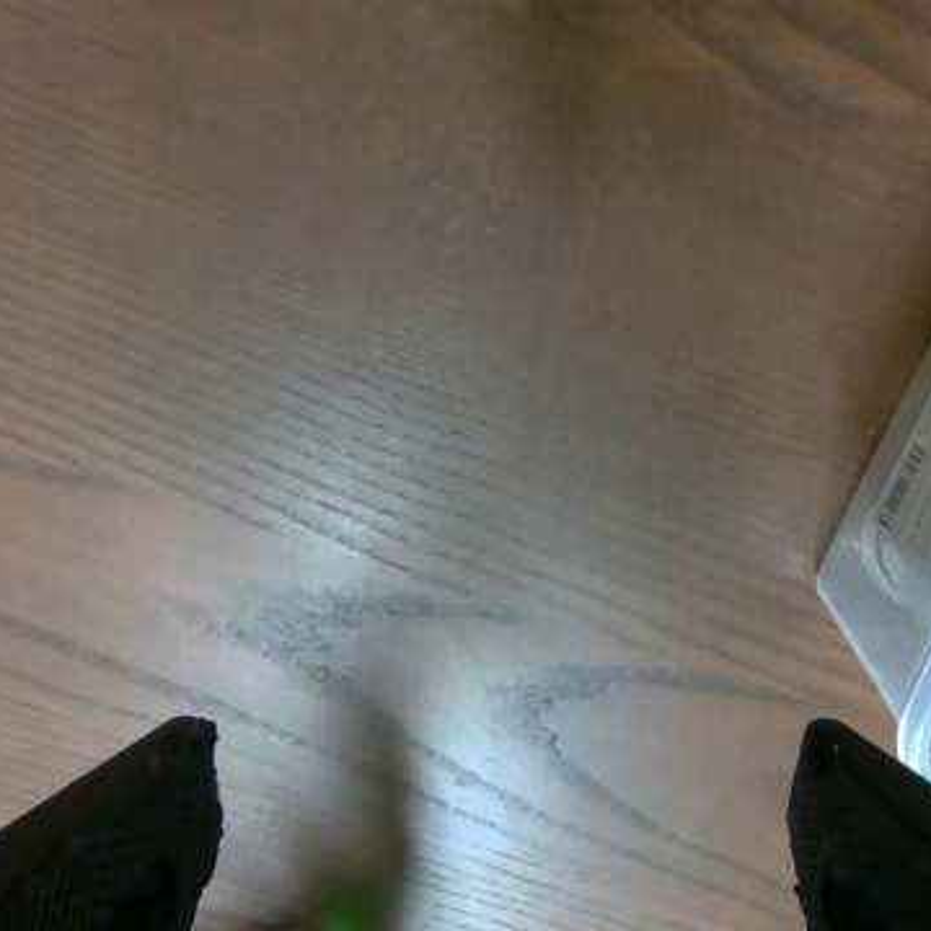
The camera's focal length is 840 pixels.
Question: Please estimate how far the container at (903, 577) lies ahead of the gripper tips along its pointing axis. Give it in cm.
Answer: 11.7

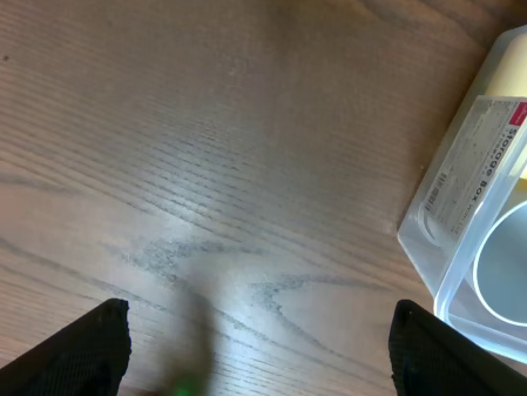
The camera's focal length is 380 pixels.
Question: Please estimate how far the printed label at (498, 114) lies ahead of the gripper tips along its pointing axis. Give it in cm.
Answer: 13.5

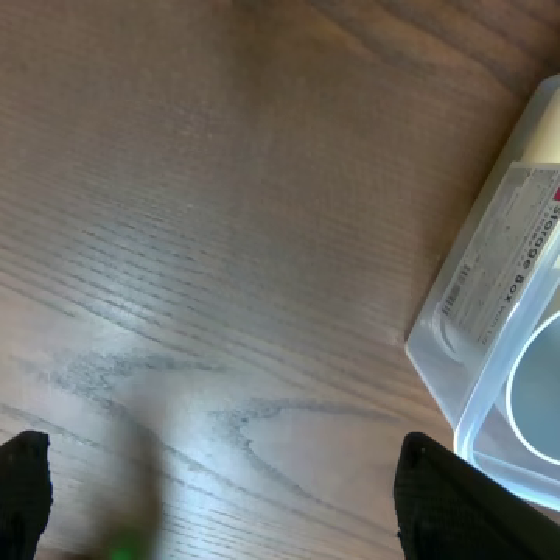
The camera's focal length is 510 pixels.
Question: Please estimate how far the printed label at (539, 187) lies ahead of the gripper tips along its pointing axis. Give it in cm.
Answer: 13.5

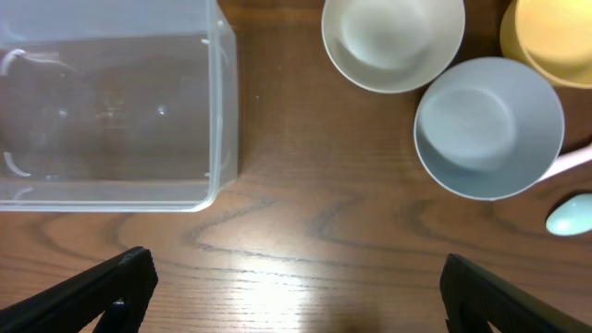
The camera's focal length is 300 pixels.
Question: Please estimate how far the yellow bowl at (546, 33) lies ahead of the gripper tips along its pointing axis. Give it in cm.
Answer: 23.9

